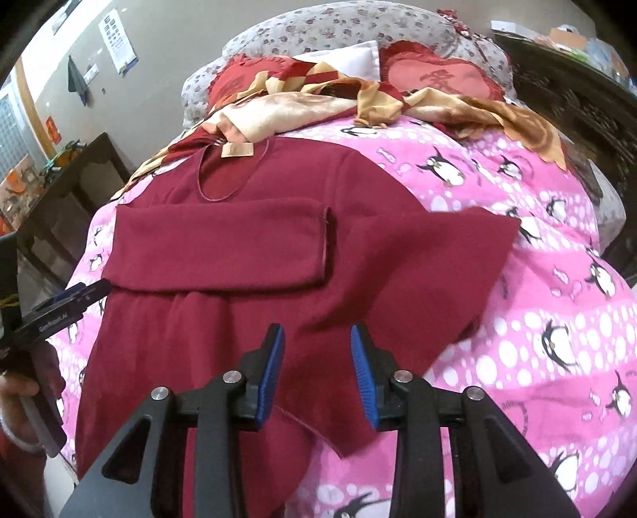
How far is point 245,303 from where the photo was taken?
204mm

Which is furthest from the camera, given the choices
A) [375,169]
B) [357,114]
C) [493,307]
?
[357,114]

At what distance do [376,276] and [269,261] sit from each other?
9.3cm

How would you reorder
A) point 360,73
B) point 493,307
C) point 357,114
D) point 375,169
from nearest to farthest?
point 493,307 → point 375,169 → point 357,114 → point 360,73

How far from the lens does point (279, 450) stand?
128 mm

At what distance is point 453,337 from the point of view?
14.7 centimetres

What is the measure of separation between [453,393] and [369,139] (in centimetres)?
27.9

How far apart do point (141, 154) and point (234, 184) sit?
1.659 m

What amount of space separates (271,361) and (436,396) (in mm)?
62

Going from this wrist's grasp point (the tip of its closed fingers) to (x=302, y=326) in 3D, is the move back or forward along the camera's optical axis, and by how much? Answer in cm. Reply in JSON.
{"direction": "forward", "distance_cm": 3.7}

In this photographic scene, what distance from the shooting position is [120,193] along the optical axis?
0.448 metres

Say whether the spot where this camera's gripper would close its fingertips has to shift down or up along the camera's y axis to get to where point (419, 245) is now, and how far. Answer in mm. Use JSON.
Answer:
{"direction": "up", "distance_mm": 52}

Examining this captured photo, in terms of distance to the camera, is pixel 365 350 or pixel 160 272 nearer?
pixel 365 350

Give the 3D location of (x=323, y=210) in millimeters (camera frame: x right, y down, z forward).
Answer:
(4, -49, 207)

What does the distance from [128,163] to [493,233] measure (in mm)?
2070

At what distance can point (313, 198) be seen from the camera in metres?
0.219

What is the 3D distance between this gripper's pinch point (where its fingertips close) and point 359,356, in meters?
0.038

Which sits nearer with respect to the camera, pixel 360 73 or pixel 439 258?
pixel 439 258

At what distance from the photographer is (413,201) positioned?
0.224m

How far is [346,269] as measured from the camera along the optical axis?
16.8 centimetres

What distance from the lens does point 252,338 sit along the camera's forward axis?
184 mm

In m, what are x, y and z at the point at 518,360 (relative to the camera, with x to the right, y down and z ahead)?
(0.163, 0.075, 0.140)

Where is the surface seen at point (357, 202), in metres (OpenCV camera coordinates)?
(0.033, -0.057, 0.207)

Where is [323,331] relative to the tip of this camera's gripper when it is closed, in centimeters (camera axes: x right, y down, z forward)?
(0.1, 0.6, 3.2)

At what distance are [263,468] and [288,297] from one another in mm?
133

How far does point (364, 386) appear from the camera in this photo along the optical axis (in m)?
0.083

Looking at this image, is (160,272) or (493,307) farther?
(160,272)
